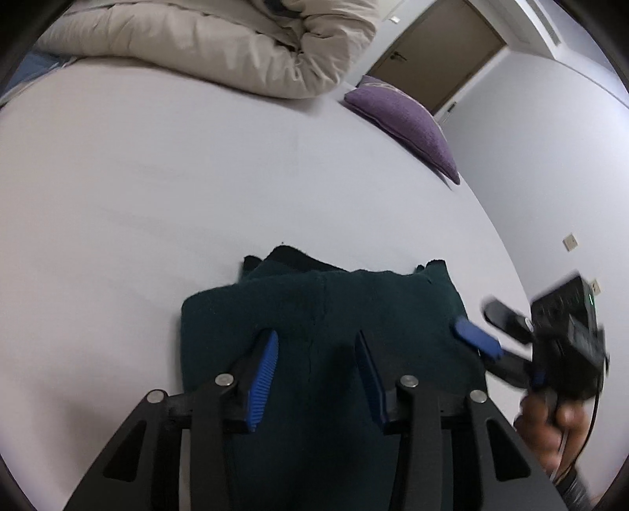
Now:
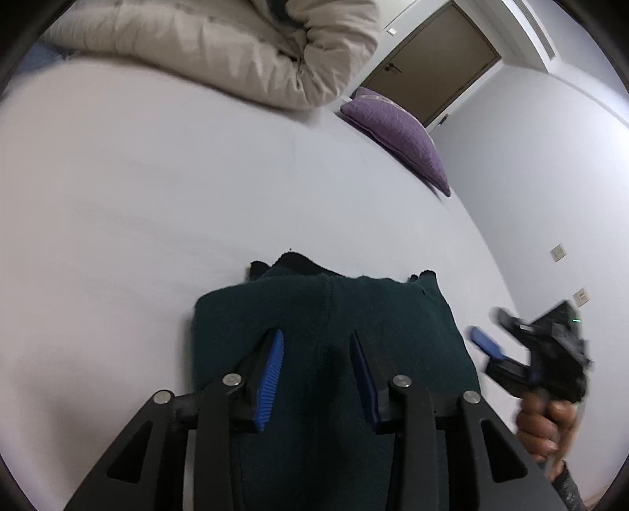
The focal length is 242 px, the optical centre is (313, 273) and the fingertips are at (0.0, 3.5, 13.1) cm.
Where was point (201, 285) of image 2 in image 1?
[194, 280]
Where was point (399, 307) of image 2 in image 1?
[401, 300]
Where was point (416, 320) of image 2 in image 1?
[417, 311]
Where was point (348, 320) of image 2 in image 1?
[344, 315]
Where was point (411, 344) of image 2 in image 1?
[410, 338]
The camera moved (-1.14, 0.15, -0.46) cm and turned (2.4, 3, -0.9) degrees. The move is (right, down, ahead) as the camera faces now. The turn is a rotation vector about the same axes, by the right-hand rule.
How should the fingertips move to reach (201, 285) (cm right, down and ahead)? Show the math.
Same point in image 1: (194, 280)
Lens distortion: too large to triangulate
Depth by eye: about 13.1 cm
Right of the camera: about -6.6 cm
Down from the camera: about 0.7 cm
Offset = (right, down, depth) - fingertips = (-6.6, 0.7, 13.1) - (0.0, 3.5, 13.1) = (-6.6, -2.8, 0.0) cm
Would closing now pinch that exact spot? no
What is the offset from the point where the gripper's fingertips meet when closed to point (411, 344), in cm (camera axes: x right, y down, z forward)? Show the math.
Same point in image 1: (410, 338)
Lens distortion: small
Without the rotation = (410, 338) rotated by (-2.4, -3, 0.9) degrees = (396, 349)
Disparity in x = 396 - 411 = -15 px
Pixels from centre = 396 - 313 = 83 px
Depth = (focal length * move right - pixels from centre * move ahead) / disparity = (242 * (-1.14) - 83 * (-0.46)) / (-15) = (-275.88 - (-38.18)) / (-15) = -237.7 / (-15) = 15.8 cm
Right of the camera: about 7.0 cm
Down from the camera: about 5.2 cm
Offset = (right, down, depth) - fingertips = (7.0, 5.2, 15.8) - (0.0, 3.5, 13.1) = (7.0, 1.7, 2.7) cm
Would closing now pinch that exact spot? no
